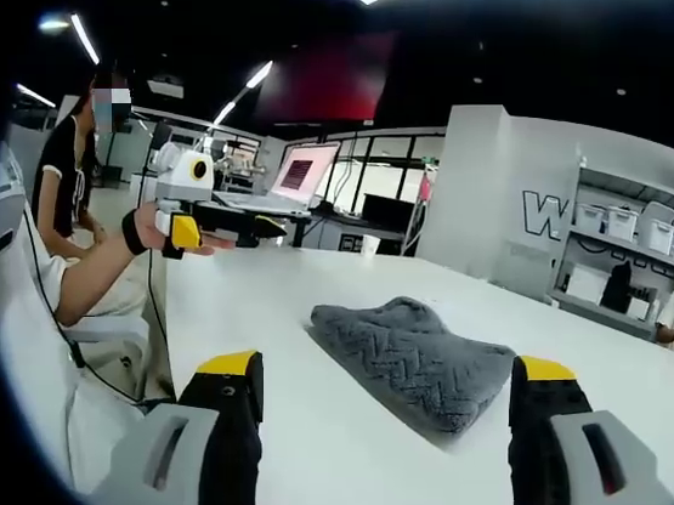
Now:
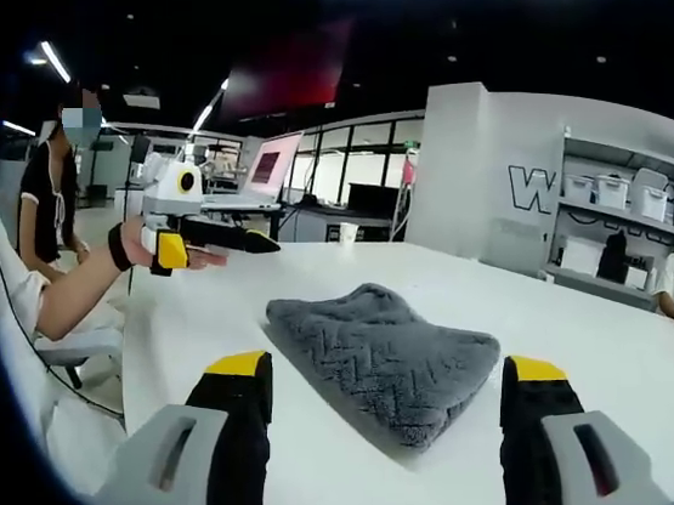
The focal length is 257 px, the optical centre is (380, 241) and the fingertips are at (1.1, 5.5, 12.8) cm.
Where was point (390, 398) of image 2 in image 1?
[436, 392]
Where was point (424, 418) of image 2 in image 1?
[464, 408]
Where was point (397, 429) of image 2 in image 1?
[442, 417]
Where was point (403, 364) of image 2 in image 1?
[446, 366]
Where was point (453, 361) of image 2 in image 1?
[483, 365]
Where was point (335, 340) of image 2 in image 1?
[386, 344]
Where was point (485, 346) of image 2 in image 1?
[505, 356]
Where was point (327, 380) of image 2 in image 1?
[376, 378]
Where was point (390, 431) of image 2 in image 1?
[434, 420]
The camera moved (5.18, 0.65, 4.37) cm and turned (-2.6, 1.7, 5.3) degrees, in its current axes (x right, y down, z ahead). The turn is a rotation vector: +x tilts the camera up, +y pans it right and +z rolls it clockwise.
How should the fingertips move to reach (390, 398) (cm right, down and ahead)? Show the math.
Same point in image 1: (436, 392)
Lens distortion: too large to triangulate
Depth ≈ 17.4 cm
Right of the camera ≈ 0.7 cm
Down from the camera ≈ 12.3 cm
From the fingertips = (right, down, depth) − fingertips = (0.7, 12.3, 17.4) − (1.1, 5.5, 12.8) = (-0.4, 6.8, 4.6) cm
Between the fingers? no
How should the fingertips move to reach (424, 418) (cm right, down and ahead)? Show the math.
Same point in image 1: (464, 408)
Lens distortion: too large to triangulate
Depth ≈ 15.3 cm
Right of the camera ≈ 3.2 cm
Down from the camera ≈ 12.9 cm
From the fingertips = (right, down, depth) − fingertips = (3.2, 12.9, 15.3) − (1.1, 5.5, 12.8) = (2.1, 7.4, 2.5) cm
Between the fingers? no
